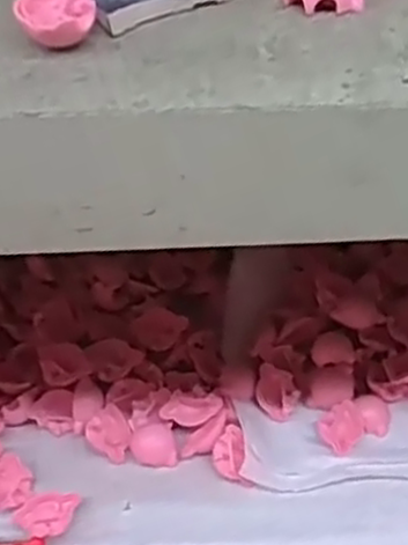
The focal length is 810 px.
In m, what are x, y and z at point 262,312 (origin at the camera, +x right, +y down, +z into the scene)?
(0.043, 0.030, 0.582)

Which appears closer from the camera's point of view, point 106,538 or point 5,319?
point 106,538

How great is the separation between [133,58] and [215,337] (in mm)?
276

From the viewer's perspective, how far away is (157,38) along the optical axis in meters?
0.325

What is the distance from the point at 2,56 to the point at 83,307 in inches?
10.95

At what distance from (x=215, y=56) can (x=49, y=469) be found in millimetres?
298

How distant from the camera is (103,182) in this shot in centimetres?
31.1

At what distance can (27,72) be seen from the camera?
313 millimetres

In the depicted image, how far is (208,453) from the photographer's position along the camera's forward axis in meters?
0.496

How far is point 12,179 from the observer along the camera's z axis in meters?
0.310

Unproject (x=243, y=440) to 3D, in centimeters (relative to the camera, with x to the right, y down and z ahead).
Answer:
(2.4, 10.4, 48.9)

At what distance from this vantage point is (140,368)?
0.542 meters

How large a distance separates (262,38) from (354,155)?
0.057 meters

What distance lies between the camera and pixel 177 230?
0.322 metres

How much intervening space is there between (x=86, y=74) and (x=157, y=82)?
0.087 feet

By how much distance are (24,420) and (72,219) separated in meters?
0.244

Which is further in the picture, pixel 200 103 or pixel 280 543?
pixel 280 543

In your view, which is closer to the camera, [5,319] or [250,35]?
[250,35]

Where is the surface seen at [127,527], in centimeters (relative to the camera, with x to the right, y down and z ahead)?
(-4.7, 15.5, 47.9)

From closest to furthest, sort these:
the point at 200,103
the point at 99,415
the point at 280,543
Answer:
the point at 200,103
the point at 280,543
the point at 99,415

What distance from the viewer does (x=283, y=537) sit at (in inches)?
18.49

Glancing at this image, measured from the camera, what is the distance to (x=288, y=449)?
1.643 feet

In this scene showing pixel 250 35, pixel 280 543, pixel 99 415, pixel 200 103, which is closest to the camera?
pixel 200 103
